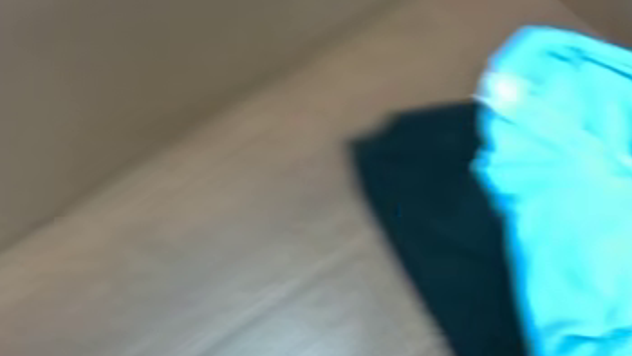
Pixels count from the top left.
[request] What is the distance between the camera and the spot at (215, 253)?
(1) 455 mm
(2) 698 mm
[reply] (1) 455 mm
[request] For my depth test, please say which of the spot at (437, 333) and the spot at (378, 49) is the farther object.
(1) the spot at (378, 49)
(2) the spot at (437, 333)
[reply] (1) the spot at (378, 49)
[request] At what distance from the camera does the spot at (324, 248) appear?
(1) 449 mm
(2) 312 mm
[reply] (1) 449 mm
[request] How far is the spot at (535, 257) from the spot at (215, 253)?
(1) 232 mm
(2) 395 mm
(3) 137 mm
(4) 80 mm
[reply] (1) 232 mm
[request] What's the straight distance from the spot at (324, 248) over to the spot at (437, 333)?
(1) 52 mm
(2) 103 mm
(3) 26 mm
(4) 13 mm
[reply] (2) 103 mm
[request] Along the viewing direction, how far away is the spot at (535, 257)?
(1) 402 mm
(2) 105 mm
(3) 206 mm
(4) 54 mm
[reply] (1) 402 mm
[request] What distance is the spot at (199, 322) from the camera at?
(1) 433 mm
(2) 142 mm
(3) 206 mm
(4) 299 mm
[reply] (1) 433 mm
